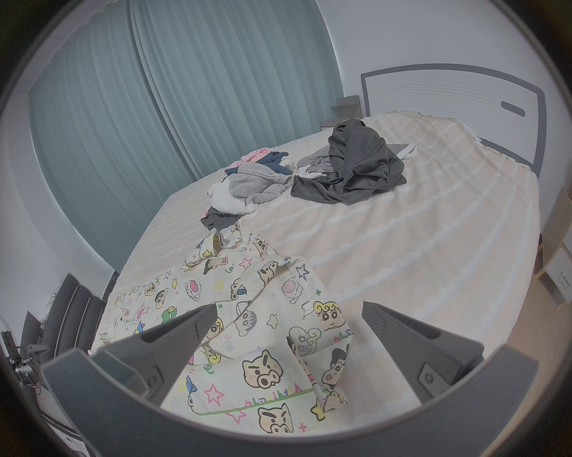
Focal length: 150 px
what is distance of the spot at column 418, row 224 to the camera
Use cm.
The spot at column 418, row 224 sits about 24.1 cm away.
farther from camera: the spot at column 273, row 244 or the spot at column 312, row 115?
That would be the spot at column 312, row 115.
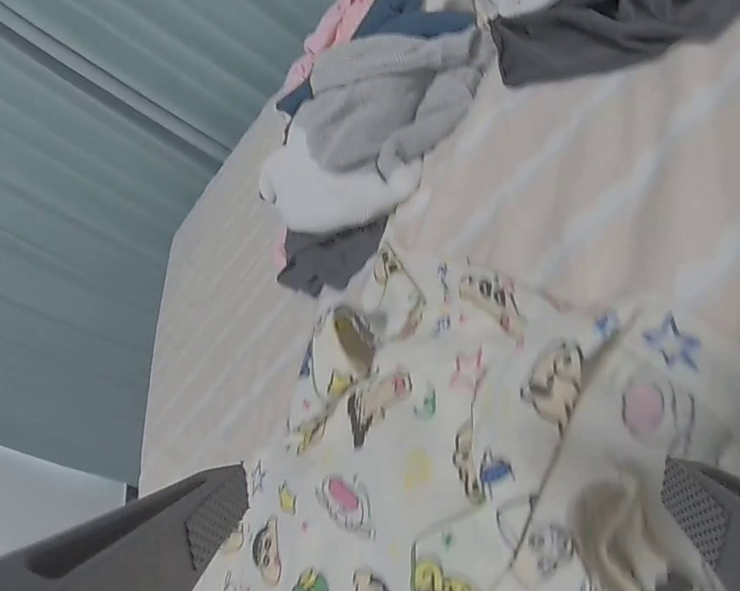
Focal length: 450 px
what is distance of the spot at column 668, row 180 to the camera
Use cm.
The spot at column 668, row 180 sits about 20.4 cm away.
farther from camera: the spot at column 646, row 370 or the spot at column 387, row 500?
That would be the spot at column 387, row 500.
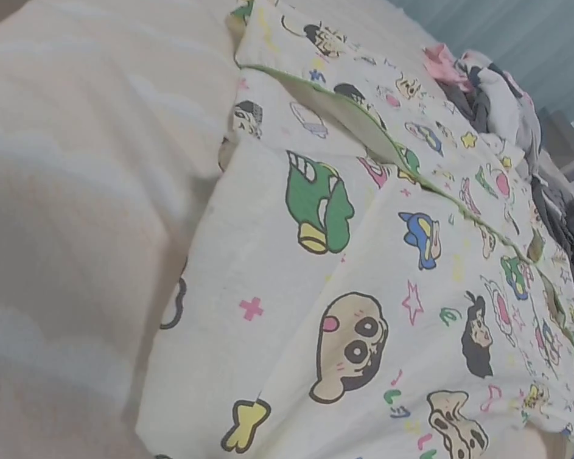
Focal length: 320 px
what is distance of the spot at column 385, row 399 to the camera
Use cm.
The spot at column 385, row 399 sits about 12.6 cm away.
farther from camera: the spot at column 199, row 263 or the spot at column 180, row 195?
That would be the spot at column 180, row 195.
